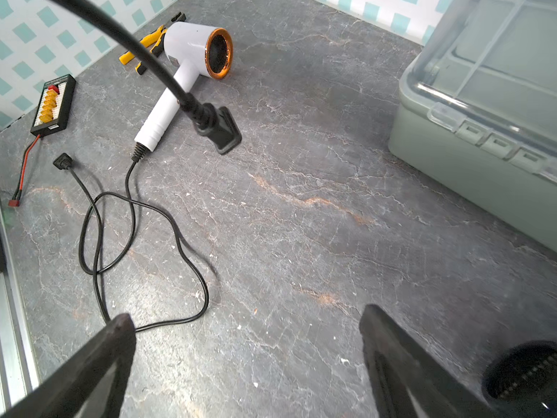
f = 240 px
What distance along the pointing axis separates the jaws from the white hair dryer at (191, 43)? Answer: The white hair dryer at (191, 43) is 0.411 meters ahead.
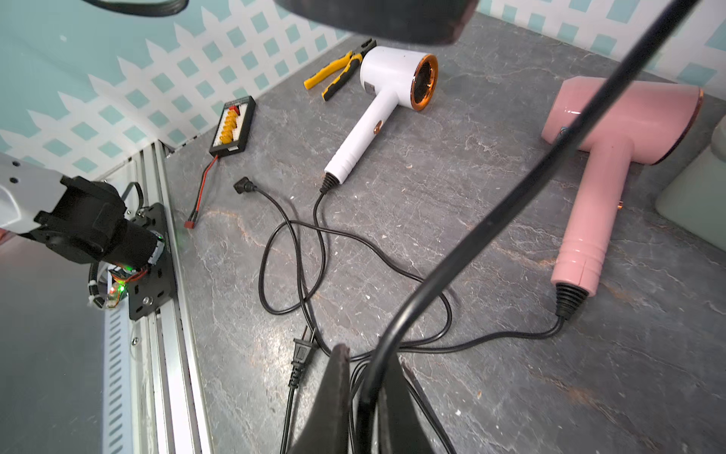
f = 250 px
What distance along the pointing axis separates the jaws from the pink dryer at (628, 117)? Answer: The pink dryer at (628, 117) is 0.218 meters ahead.
